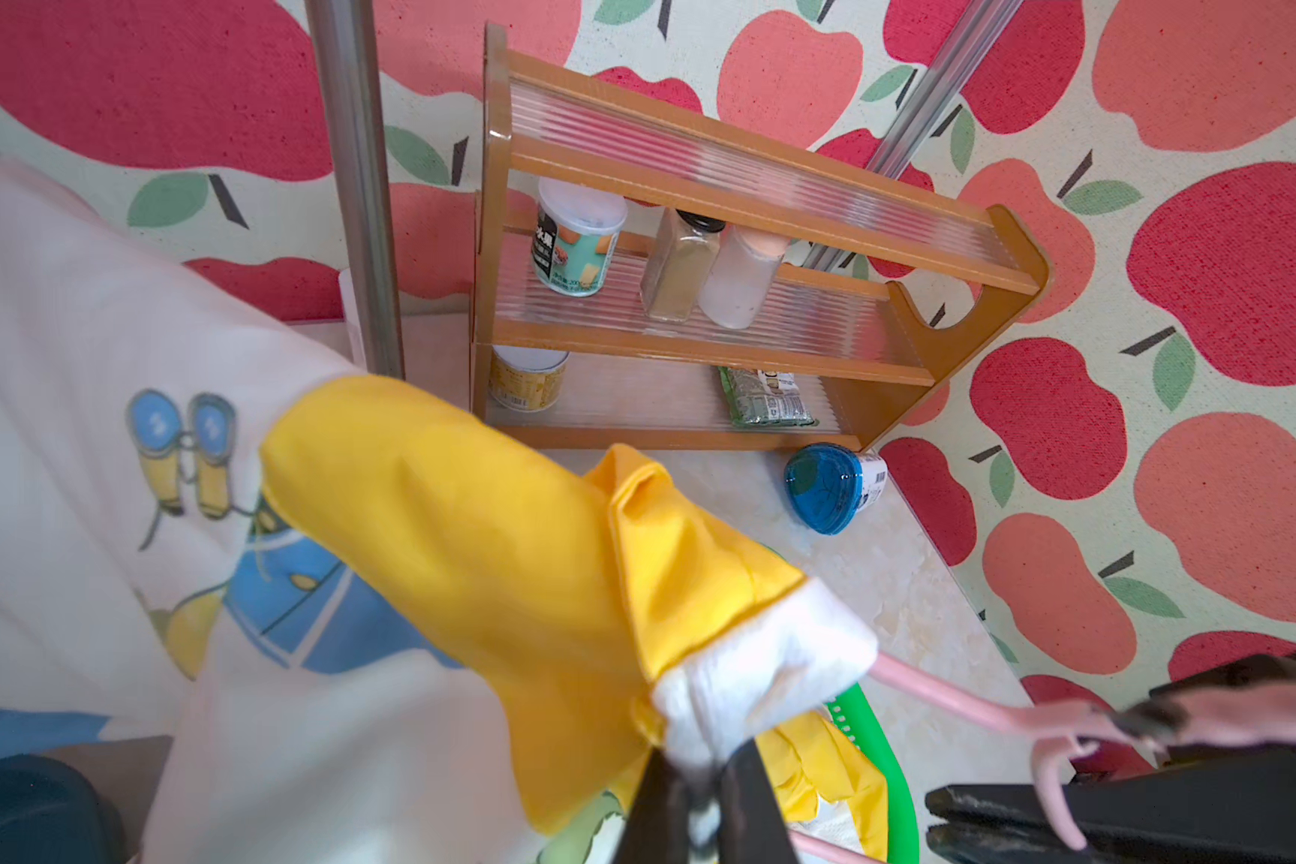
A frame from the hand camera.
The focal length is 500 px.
Looking at this image, is the blue-lidded cup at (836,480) too wide for a gripper whose fingers open to 8 inches? Answer yes or no.
no
What should the robot do to move the green packet at (766,404) to where the blue-lidded cup at (836,480) is? Give the distances along the camera's left/right, up/down and forward/back.
2.8 inches to the right, 3.2 inches down, 2.2 inches back
